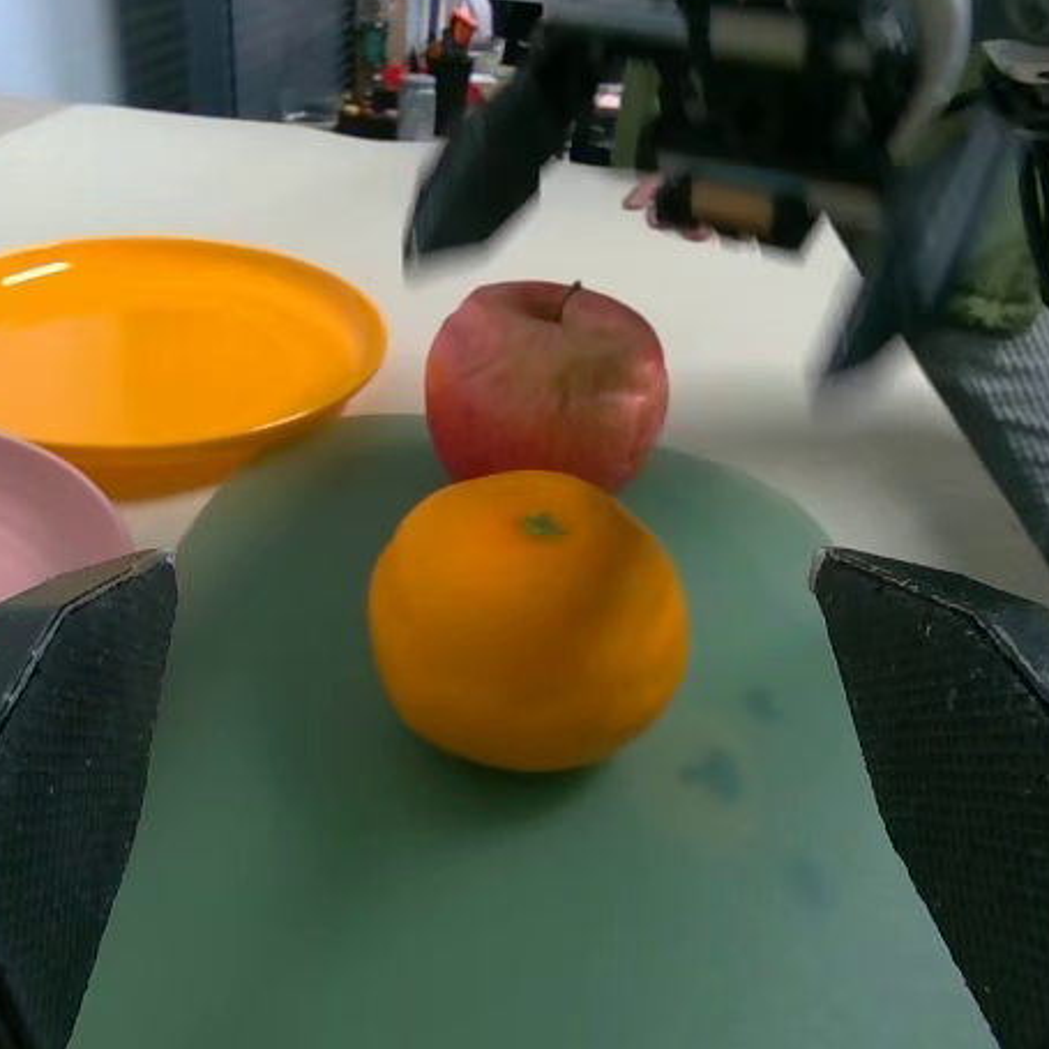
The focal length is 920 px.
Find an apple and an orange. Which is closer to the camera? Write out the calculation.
Apple: at (549, 379), depth ≈ 26.3 cm
Orange: at (524, 621), depth ≈ 18.9 cm
Depths: 18.9 < 26.3
Closer to the camera: orange
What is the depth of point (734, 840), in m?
0.210
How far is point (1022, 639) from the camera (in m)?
0.069
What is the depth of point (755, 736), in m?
0.235
